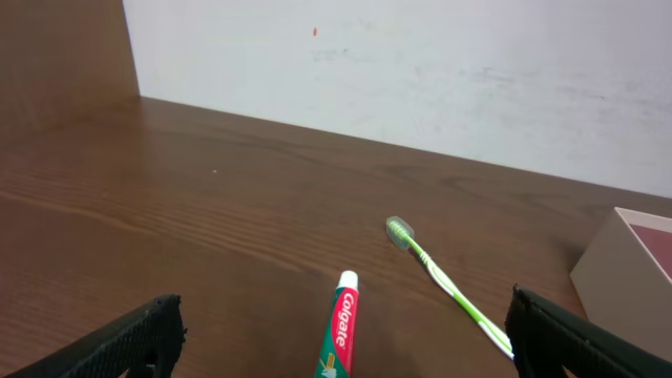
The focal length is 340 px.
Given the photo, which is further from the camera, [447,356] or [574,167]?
[574,167]

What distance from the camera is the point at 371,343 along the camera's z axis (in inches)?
10.70

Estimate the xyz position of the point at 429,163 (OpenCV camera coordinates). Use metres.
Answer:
(0.152, -0.045, 0.567)

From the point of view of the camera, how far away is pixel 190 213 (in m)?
0.388

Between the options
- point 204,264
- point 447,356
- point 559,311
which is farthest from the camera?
point 204,264

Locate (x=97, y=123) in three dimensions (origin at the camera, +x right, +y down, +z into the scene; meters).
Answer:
(-0.405, -0.112, 0.566)

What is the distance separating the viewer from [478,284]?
34.2 centimetres

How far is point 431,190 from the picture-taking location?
0.492 meters

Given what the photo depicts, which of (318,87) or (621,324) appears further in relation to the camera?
(318,87)

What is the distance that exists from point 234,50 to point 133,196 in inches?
12.82

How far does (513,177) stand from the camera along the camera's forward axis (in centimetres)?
55.6

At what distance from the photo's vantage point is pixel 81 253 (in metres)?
0.320

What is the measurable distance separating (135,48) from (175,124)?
188 millimetres

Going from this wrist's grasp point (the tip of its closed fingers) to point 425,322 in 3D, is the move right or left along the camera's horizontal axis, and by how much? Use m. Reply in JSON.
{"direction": "right", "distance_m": 0.076}

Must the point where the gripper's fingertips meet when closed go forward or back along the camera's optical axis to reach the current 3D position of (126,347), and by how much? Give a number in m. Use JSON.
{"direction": "back", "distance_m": 0.020}

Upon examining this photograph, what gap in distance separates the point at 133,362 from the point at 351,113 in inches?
22.13

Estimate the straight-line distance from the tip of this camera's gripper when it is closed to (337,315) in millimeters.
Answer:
186

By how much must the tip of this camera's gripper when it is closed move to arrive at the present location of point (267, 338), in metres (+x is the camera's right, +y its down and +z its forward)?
(-0.055, 0.083, 0.171)

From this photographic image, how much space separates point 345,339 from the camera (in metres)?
0.251

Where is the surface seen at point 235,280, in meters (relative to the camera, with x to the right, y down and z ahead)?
(-0.095, 0.083, 0.312)

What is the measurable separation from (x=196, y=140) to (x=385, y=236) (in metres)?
0.354

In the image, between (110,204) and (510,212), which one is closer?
(110,204)

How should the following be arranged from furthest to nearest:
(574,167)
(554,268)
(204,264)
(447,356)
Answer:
(574,167), (554,268), (204,264), (447,356)

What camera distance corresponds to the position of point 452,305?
31.5 centimetres

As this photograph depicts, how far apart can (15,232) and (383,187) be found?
1.364 ft

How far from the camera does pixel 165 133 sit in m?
0.559

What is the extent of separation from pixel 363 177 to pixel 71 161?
0.403 meters
